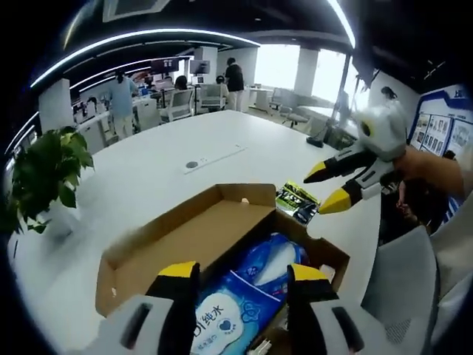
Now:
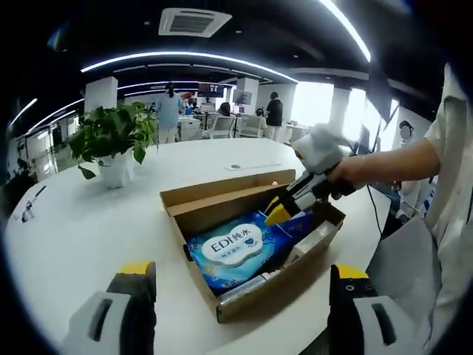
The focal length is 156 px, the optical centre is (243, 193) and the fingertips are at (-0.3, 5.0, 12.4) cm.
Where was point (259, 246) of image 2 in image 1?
[238, 331]
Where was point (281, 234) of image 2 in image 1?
[264, 299]
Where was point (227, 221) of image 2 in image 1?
[190, 297]
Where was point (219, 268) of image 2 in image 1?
out of view
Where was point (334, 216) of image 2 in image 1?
[333, 257]
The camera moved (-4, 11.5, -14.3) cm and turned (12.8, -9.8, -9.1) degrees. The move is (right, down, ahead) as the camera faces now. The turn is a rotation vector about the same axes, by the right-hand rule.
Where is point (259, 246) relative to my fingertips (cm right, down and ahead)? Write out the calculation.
Same point in image 1: (238, 331)
Lens distortion: too large to triangulate
Depth ≈ 24.2 cm
Right of the camera ≈ 2.4 cm
Down from the camera ≈ 8.7 cm
From the fingertips = (right, down, depth) - fingertips = (2.4, 8.7, 24.2) - (-0.3, 5.0, 12.4) = (2.7, 3.7, 11.8) cm
Between the fingers? no
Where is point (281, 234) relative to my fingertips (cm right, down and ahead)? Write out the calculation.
Same point in image 1: (264, 299)
Lens distortion: too large to triangulate
Depth ≈ 27.6 cm
Right of the camera ≈ 6.9 cm
Down from the camera ≈ 7.6 cm
From the fingertips = (right, down, depth) - fingertips = (6.9, 7.6, 27.6) - (-0.3, 5.0, 12.4) = (7.2, 2.6, 15.2) cm
Between the fingers? no
